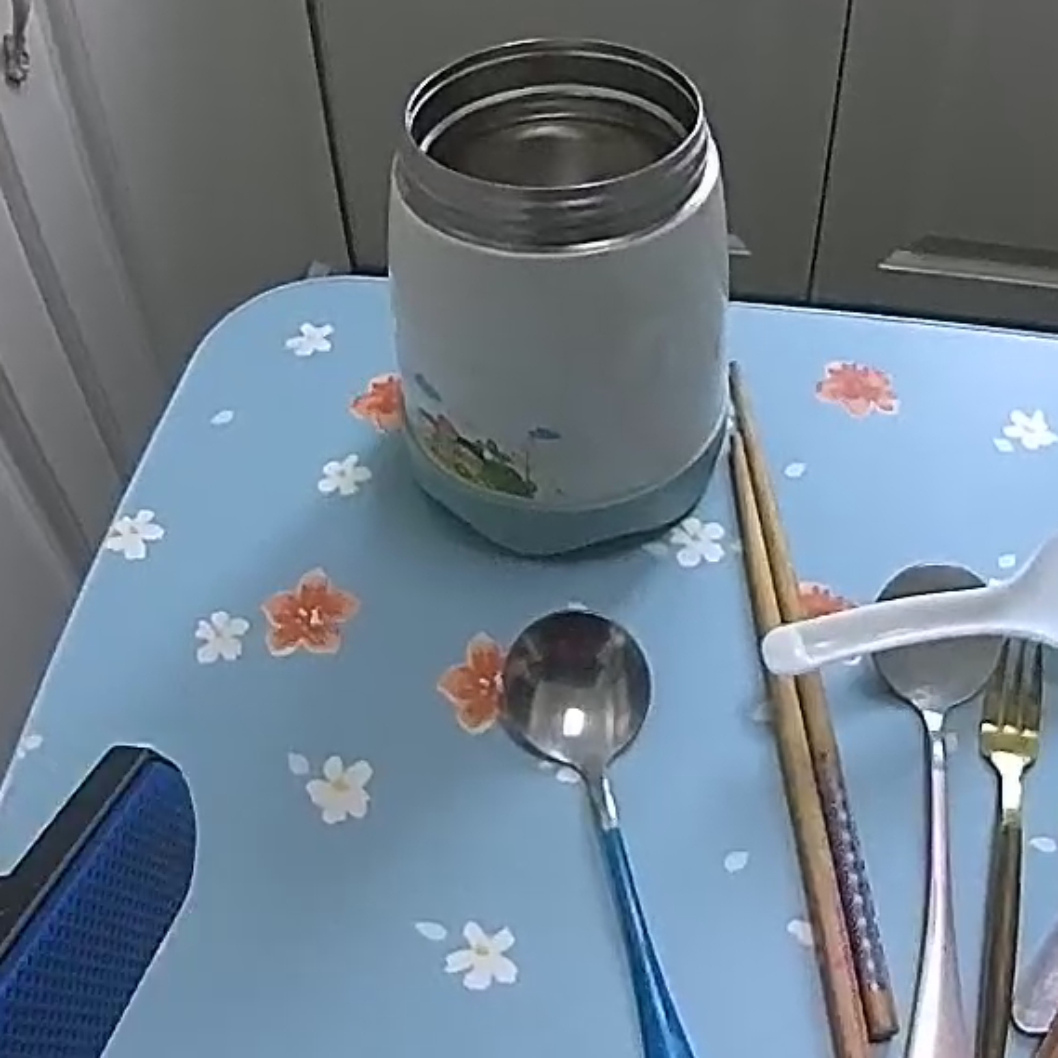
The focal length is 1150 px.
Which side of the gold fork near (1019, 687) is the midpoint between the jar near (555, 240) and the gold fork near (1019, 687), left or right?
A: left B: right
A

When the blue spoon near (575, 687) and the gold fork near (1019, 687) are slid together sideways, which edge of the blue spoon near (575, 687) makes contact, right or left?
A: right B: left
A

With y growing downward, would a filter keeping objects whose y is greater than the y of the jar near (555, 240) keep the blue spoon near (575, 687)?
A: yes B: no
A

